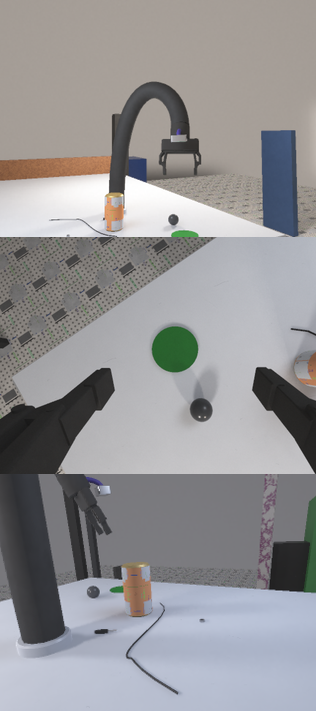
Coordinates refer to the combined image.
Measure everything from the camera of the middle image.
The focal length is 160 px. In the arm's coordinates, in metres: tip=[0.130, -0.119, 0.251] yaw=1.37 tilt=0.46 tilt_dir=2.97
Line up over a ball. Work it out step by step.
Ball: pixel (201, 410)
Spot straight below the gripper: (184, 372)
Error right in the picture: about 0.027 m
Error up in the picture: about -0.061 m
Picture right, in the arm's axes = (cos(yaw), sin(yaw)) = (cos(1.37), sin(1.37)) = (0.199, 0.980)
Picture up, in the arm's axes = (-sin(yaw), cos(yaw)) = (-0.980, 0.199)
Move = error right * picture right + error up * picture up = 0.027 * (0.199, 0.980) + (-0.061) * (-0.980, 0.199) = (0.065, 0.014) m
Goal = tip + move = (0.130, -0.119) + (0.065, 0.014) = (0.195, -0.105) m
Length of the move = sqrt(0.065^2 + 0.014^2) = 0.066 m
Lined up before moving (within 0.02 m)? 0.066 >= 0.02, so no
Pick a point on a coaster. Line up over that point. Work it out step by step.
Coaster: pixel (175, 349)
Spot straight below the gripper: (184, 372)
Error right in the picture: about -0.017 m
Error up in the picture: about 0.043 m
Picture right, in the arm's axes = (cos(yaw), sin(yaw)) = (cos(1.37), sin(1.37)) = (0.199, 0.980)
Picture up, in the arm's axes = (-sin(yaw), cos(yaw)) = (-0.980, 0.199)
Move = error right * picture right + error up * picture up = -0.017 * (0.199, 0.980) + 0.043 * (-0.980, 0.199) = (-0.046, -0.008) m
Goal = tip + move = (0.130, -0.119) + (-0.046, -0.008) = (0.084, -0.127) m
Length of the move = sqrt((-0.046)^2 + (-0.008)^2) = 0.047 m
Lined up before moving (within 0.02 m)? 0.047 >= 0.02, so no
